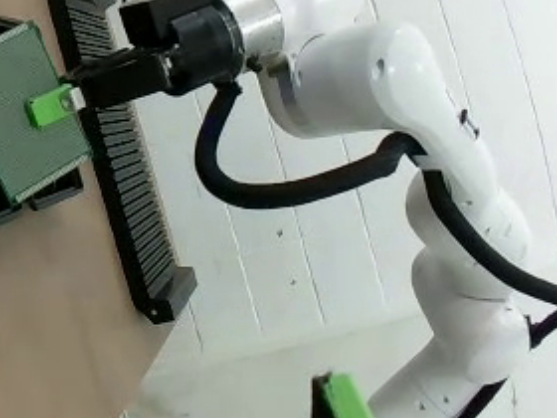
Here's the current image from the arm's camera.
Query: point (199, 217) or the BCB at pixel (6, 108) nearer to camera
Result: The BCB at pixel (6, 108).
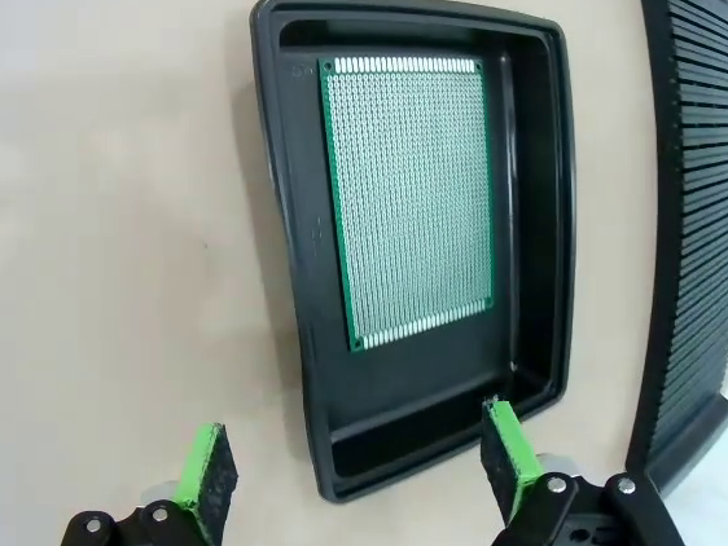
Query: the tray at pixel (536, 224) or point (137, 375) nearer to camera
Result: Point (137, 375).
